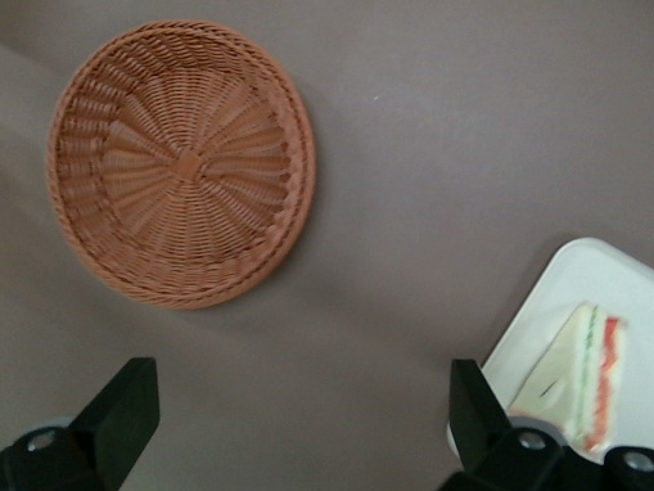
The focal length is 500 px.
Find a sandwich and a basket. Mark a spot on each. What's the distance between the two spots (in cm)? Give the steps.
Sandwich: at (586, 387), depth ~ 50.6 cm
Basket: at (181, 161), depth ~ 54.7 cm
Difference across the image ~ 48.6 cm
Depth difference = 54.7 - 50.6 = 4.1 cm
Straight-line distance = sqrt(difference across the image**2 + depth difference**2) = sqrt(48.6**2 + 4.1**2) = 48.8 cm
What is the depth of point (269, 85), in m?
0.507
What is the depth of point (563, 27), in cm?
50.2
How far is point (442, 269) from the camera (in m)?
0.527
